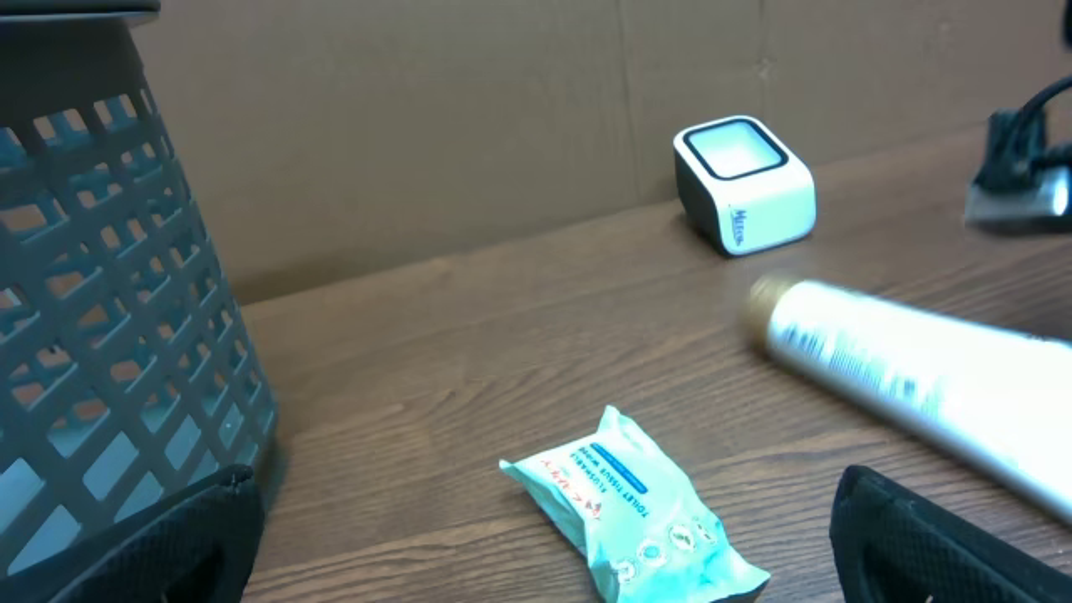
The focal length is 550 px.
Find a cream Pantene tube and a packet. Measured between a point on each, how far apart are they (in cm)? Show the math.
Cream Pantene tube: at (965, 379), depth ≈ 26.0 cm
Packet: at (608, 486), depth ≈ 26.1 cm
Difference across the image ≈ 18.0 cm
Depth difference = 26.1 − 26.0 = 0.1 cm
Distance = √(difference across the image² + depth difference²) = √(18.0² + 0.1²) = 18.0 cm
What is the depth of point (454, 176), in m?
0.60
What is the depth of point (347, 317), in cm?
54.2
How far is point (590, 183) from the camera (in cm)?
61.4
